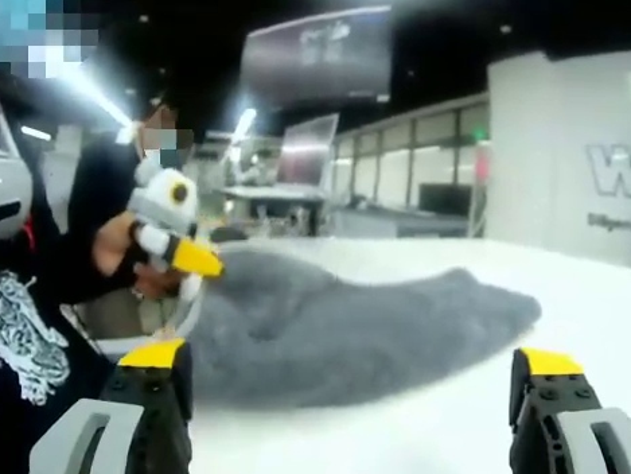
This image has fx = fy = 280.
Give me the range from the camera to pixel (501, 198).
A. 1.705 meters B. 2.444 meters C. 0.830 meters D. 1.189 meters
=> B.
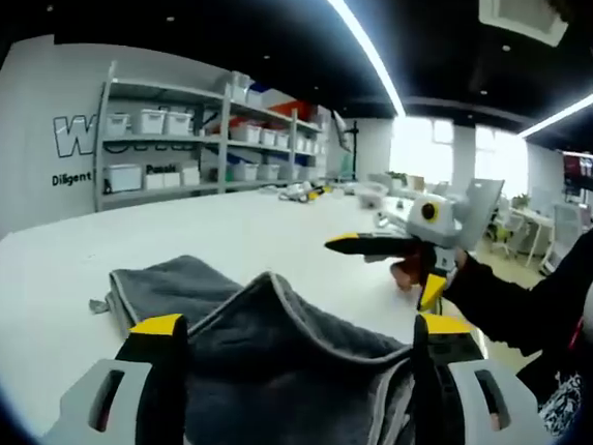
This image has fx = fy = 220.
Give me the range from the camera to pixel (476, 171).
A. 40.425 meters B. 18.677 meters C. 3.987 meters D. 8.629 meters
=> C.
